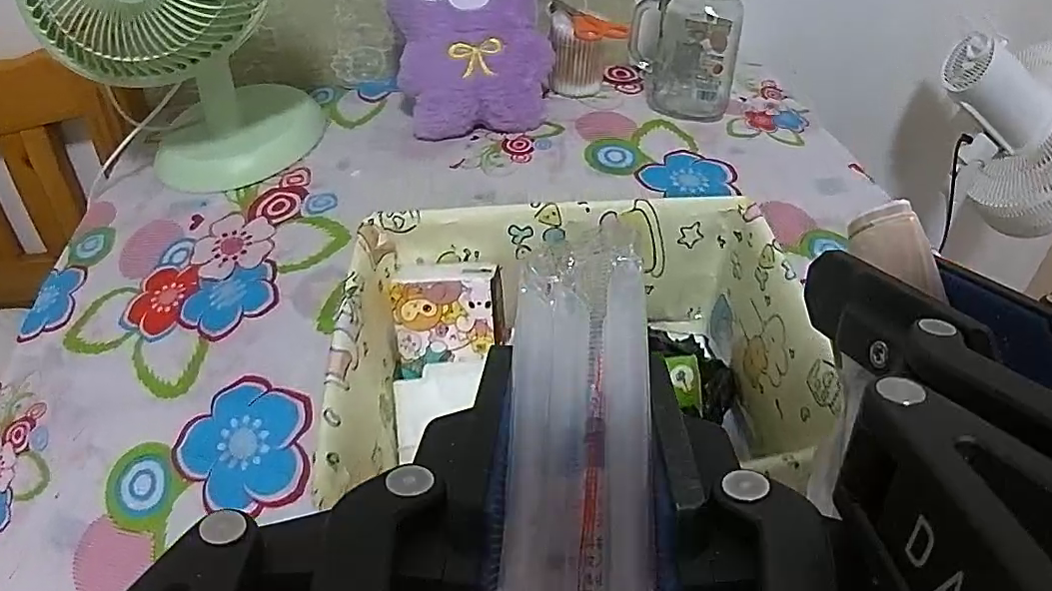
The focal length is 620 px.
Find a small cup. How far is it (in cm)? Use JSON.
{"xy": [579, 54], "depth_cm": 57.6}
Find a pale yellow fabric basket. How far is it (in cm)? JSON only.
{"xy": [365, 308], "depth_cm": 24.9}
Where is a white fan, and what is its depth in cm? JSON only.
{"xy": [1034, 129], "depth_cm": 61.7}
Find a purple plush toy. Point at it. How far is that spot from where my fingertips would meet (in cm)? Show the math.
Where the fingertips would meet: pixel (568, 366), depth ≈ 13.1 cm
Purple plush toy: pixel (470, 19), depth ≈ 50.0 cm
Ahead = object depth - fingertip depth = 50.0 - 13.1 = 36.9 cm
Right of the fingertips ≈ -8.4 cm
Down from the fingertips ≈ -19.3 cm
Straight-line distance = √(ahead² + right² + down²) = √(36.9² + (-8.4)² + (-19.3)²) = 42.5 cm
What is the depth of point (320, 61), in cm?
60.4
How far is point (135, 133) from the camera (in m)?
0.53
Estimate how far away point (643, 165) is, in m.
0.51
